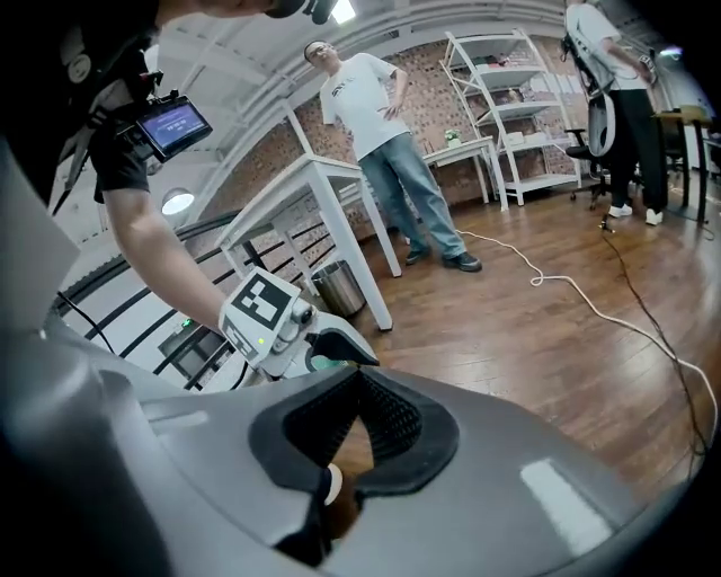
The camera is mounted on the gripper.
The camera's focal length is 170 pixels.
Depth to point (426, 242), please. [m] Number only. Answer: 1.176
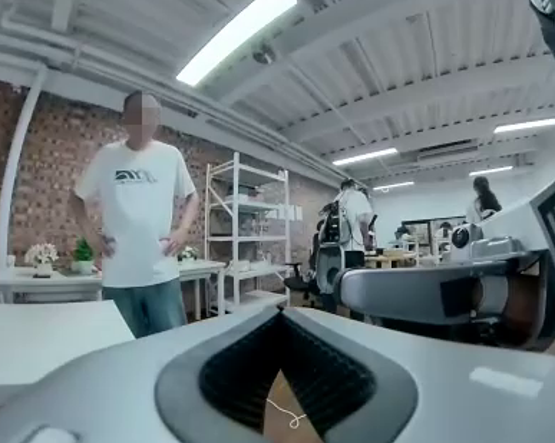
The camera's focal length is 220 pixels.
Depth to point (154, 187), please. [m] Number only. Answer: 0.943
